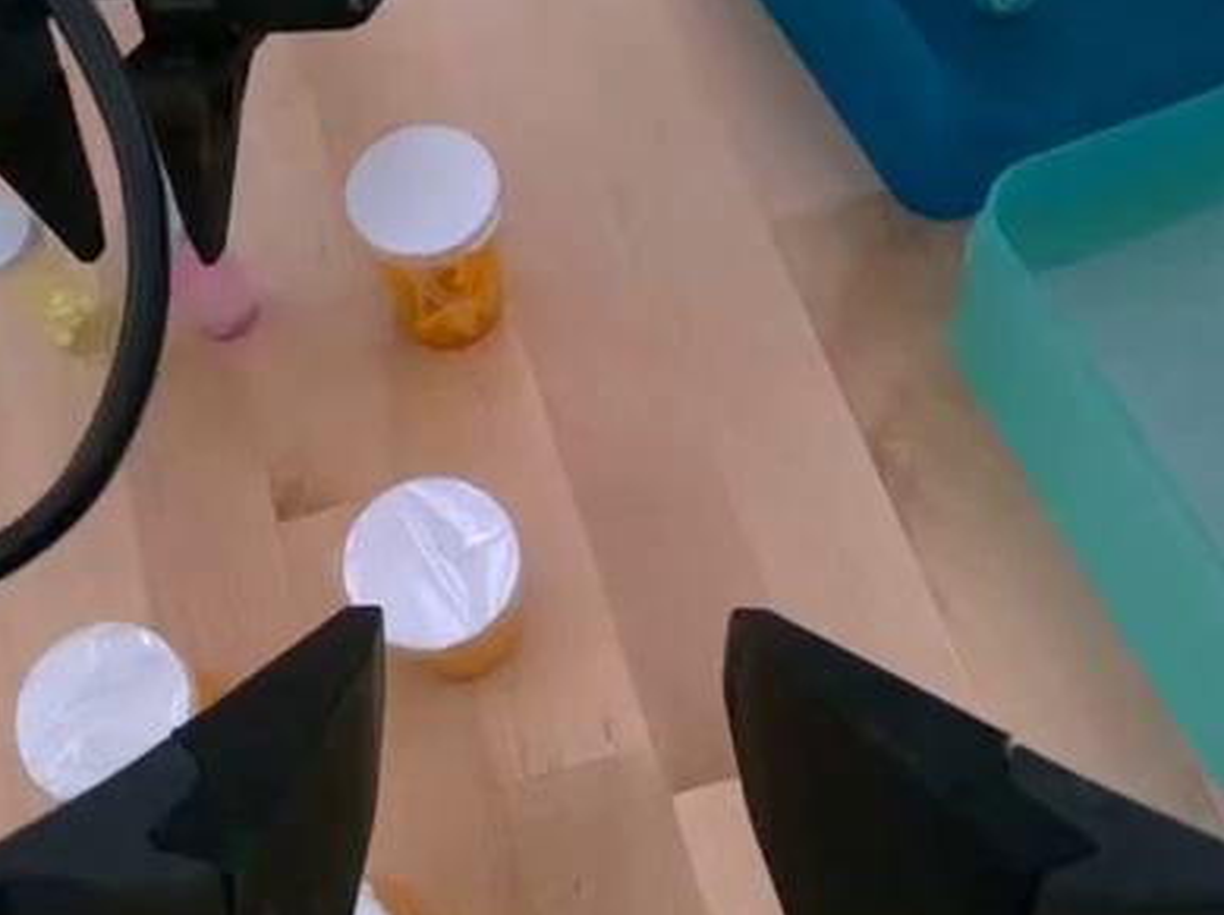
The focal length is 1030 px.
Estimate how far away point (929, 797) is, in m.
0.069
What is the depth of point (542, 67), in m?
0.391
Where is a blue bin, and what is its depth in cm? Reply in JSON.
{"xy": [1181, 7], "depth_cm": 36.8}
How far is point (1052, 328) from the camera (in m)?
0.268
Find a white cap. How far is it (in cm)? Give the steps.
Position in the image: (105, 699)
Edge pixels: (20, 748), (175, 651)
Apparent span = sqrt((175 - 20)**2 + (748 - 651)**2) = 183 px
True span ~ 4.4 cm
Distance = focal length * true span / apparent span = 1030 * 4.4 / 183 = 24.8 cm
